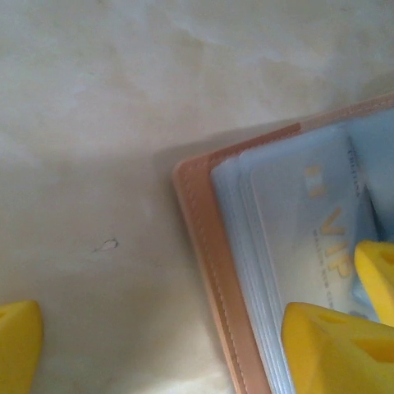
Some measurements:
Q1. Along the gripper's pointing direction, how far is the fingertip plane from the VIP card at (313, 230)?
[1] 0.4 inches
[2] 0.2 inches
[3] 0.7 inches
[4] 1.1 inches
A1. 4

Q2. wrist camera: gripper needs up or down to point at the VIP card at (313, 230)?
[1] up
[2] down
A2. 1

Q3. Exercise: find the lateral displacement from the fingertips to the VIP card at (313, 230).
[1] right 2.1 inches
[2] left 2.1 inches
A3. 1

